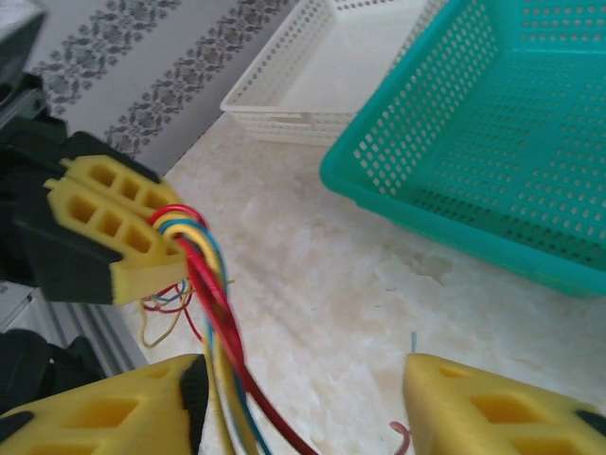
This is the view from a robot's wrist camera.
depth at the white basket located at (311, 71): 25.5in.
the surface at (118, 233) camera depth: 5.9in.
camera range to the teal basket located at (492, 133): 16.0in.
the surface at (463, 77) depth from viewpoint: 16.8in.
